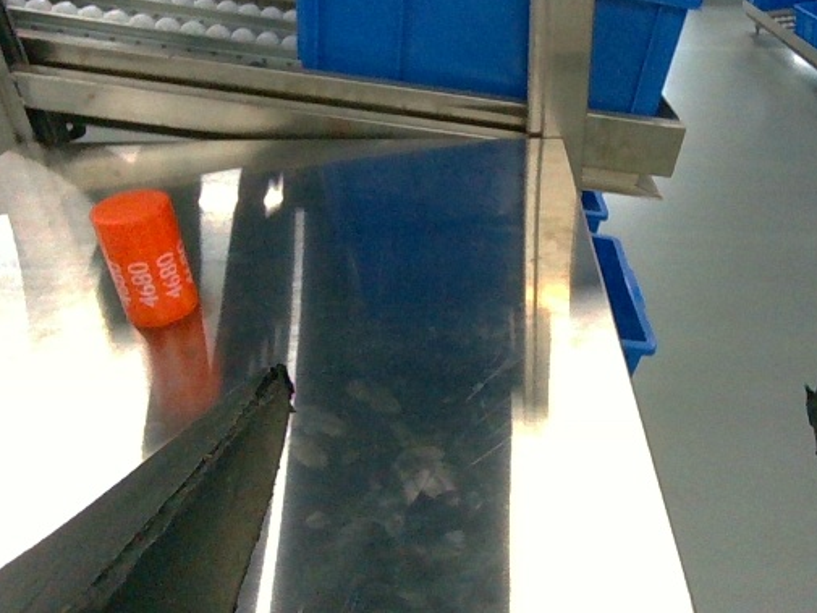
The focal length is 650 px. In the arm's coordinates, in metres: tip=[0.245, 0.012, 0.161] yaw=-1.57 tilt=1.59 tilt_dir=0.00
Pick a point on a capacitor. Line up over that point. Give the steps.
Capacitor: pixel (146, 257)
Spot straight below the gripper: below the picture
Offset right in the picture ≈ -0.230 m
Offset up in the picture ≈ 0.272 m
Picture right, in the arm's axes = (cos(yaw), sin(yaw)) = (cos(-1.57), sin(-1.57)) = (0.001, -1.000)
Picture up, in the arm's axes = (-sin(yaw), cos(yaw)) = (1.000, 0.001)
Move = offset right * picture right + offset up * picture up = -0.230 * (0.001, -1.000) + 0.272 * (1.000, 0.001) = (0.272, 0.230) m
New position = tip + move = (0.245, 0.012) + (0.272, 0.230) = (0.517, 0.242) m
Distance to move = sqrt(0.272^2 + 0.230^2) = 0.356 m
Lined up before moving (within 0.02 m)? 0.356 >= 0.02, so no
